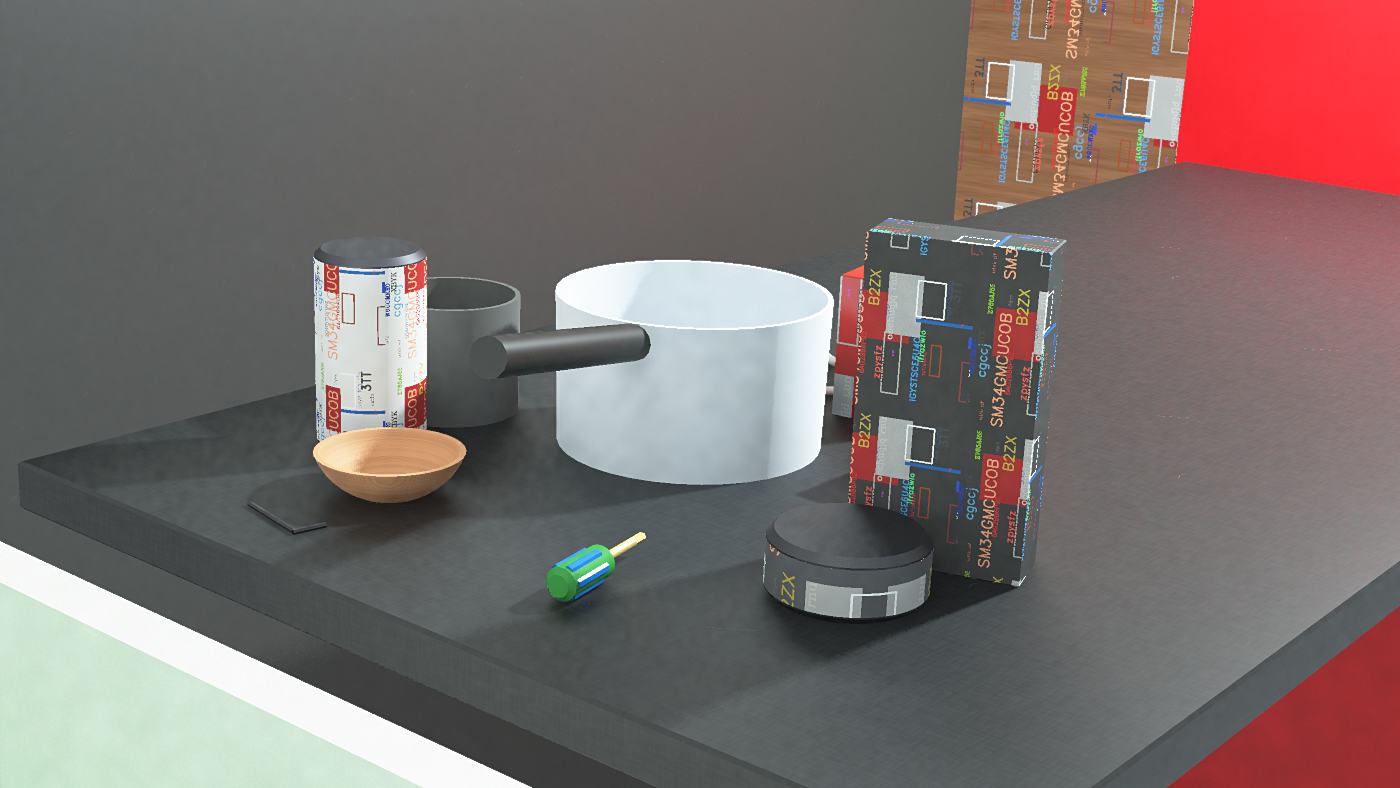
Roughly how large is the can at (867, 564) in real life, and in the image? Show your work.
Physical span ≈ 8.3 cm
Edge pixels: (764, 556), (931, 570)
Span in the image = √((931 − 764)² + (570 − 556)²) = 168 px
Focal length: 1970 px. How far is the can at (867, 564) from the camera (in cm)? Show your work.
Distance = focal length × physical span / span in the image = 1970 × 8.3 / 168 = 97.3 cm
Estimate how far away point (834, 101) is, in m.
2.257
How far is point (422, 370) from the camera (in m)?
1.180
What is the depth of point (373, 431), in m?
1.150
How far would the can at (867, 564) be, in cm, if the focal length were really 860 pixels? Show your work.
Distance = focal length × physical span / span in the image = 860 × 8.3 / 168 = 42.5 cm
